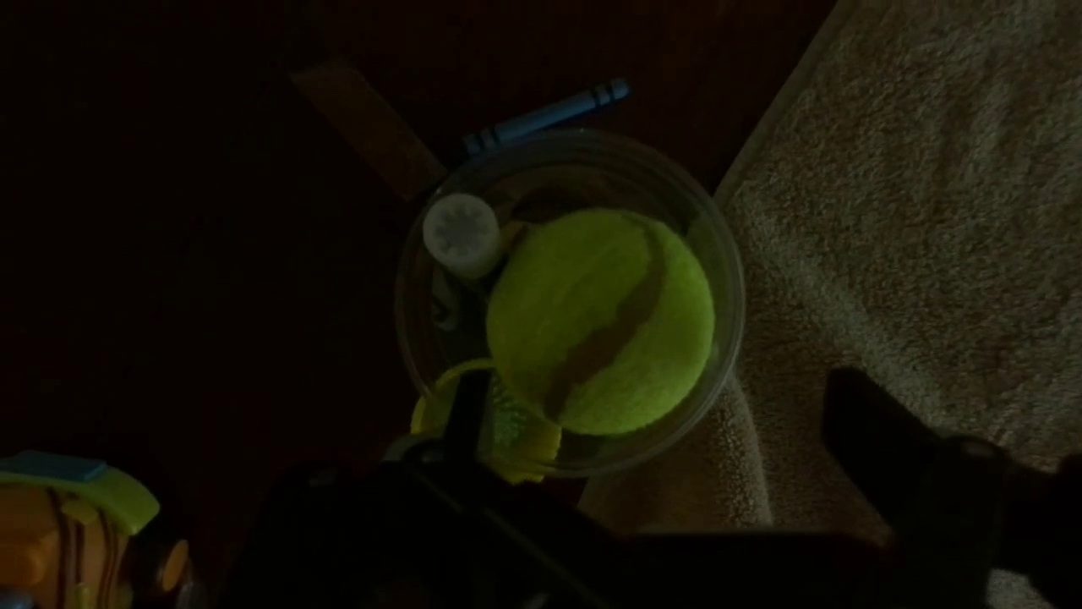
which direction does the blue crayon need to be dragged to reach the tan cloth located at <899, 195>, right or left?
Right
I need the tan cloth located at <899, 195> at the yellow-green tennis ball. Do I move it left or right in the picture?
Left
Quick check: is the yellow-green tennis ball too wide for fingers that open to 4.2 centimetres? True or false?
True
